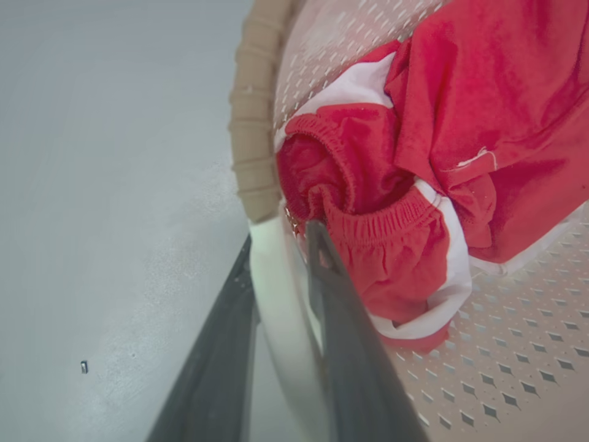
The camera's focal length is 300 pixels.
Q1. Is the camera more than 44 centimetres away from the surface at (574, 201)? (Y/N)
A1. N.

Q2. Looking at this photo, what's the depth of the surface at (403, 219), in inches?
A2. 6.6 inches.

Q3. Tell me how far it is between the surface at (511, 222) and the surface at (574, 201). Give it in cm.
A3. 5.2 centimetres.

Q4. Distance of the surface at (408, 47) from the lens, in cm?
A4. 19.2 centimetres.

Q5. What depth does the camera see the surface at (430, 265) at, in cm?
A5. 18.3 centimetres.

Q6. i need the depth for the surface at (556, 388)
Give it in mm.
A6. 167 millimetres.

